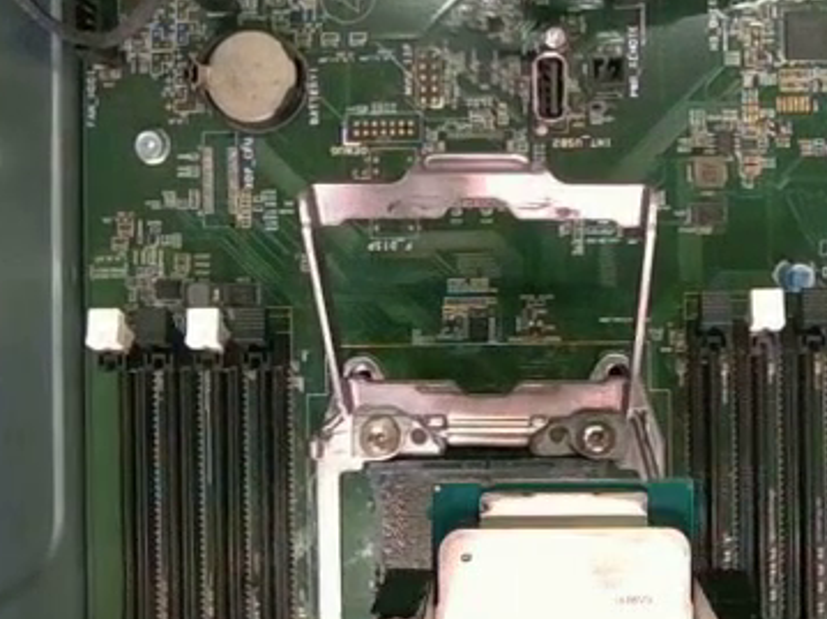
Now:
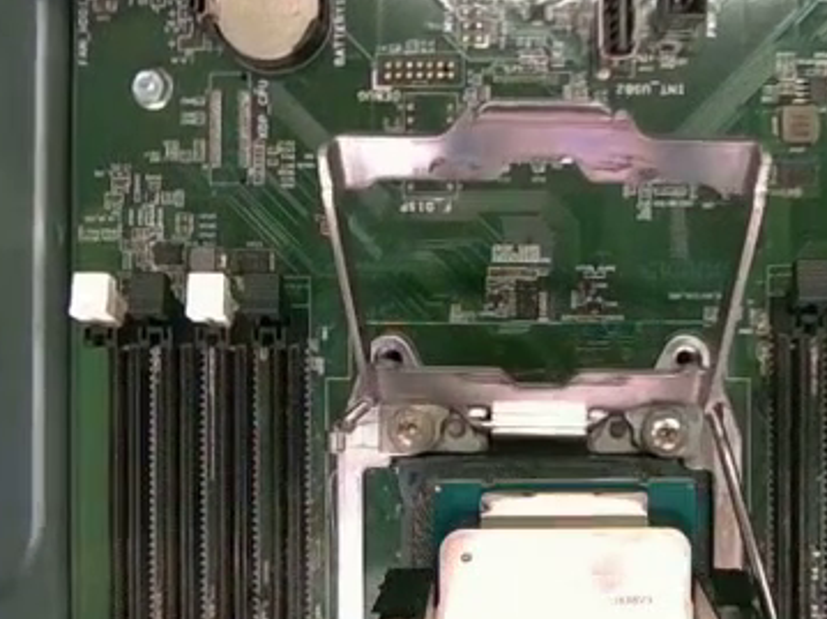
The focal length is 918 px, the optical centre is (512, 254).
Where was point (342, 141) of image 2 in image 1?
[316, 188]
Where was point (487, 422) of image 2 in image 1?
[444, 430]
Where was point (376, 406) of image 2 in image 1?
[350, 417]
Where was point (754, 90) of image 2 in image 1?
[670, 142]
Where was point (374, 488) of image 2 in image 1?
[349, 489]
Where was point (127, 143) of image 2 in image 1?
[131, 194]
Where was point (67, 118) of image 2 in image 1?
[79, 172]
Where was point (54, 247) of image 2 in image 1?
[69, 284]
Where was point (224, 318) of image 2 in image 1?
[218, 345]
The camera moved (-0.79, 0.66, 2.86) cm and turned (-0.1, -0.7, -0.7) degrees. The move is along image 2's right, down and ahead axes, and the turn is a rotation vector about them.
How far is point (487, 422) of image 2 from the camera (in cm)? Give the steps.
Same point in image 1: (444, 430)
Lens distortion: small
Corrected for the turn = (444, 430) rotated by (0.1, 0.7, 0.7) degrees = (453, 427)
Parallax in x = 453 - 487 = -34 px
Pixels from centre = 453 - 512 = -59 px
Depth = (focal length * move right - pixels from centre * move ahead) / parallax = (918 * (-0.79) - (-59) * 2.86) / (-34) = (-725.22 - (-168.74)) / (-34) = -556.48 / (-34) = 16.4 cm
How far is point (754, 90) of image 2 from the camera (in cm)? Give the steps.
Same point in image 1: (670, 142)
Lens distortion: small
Corrected for the turn = (670, 142) rotated by (0.1, 0.7, 0.7) degrees = (683, 142)
Parallax in x = 683 - 754 = -71 px
Pixels from centre = 683 - 512 = 171 px
Depth = (focal length * move right - pixels from centre * move ahead) / parallax = (918 * (-0.79) - 171 * 2.86) / (-71) = (-725.22 - 489.06) / (-71) = -1214.28 / (-71) = 17.1 cm
